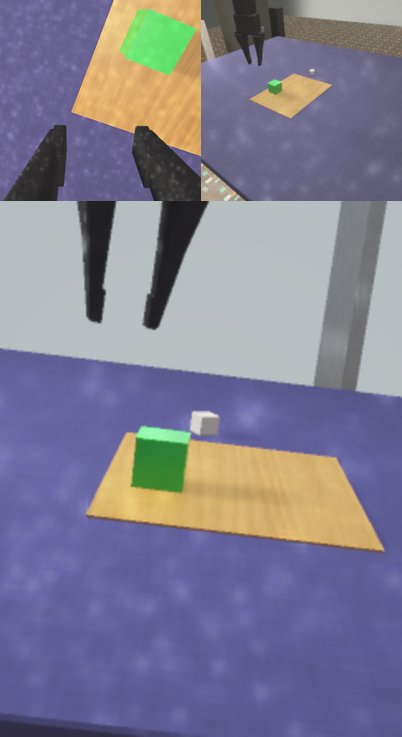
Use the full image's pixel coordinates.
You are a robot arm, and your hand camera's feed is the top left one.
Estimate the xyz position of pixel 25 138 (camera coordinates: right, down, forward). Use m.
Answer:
(-0.089, 0.045, 0.248)

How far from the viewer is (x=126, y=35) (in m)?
0.209

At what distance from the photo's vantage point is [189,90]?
234 mm

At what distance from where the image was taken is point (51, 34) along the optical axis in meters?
0.206

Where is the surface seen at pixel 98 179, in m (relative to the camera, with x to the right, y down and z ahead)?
(-0.003, 0.100, 0.276)

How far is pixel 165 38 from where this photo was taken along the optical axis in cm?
17.4

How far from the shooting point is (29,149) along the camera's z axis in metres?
0.254

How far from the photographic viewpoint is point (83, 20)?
20.3 centimetres

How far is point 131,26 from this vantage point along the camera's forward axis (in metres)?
0.202

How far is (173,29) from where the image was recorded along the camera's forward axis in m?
0.171

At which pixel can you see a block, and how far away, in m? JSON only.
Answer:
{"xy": [156, 40], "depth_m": 0.174}
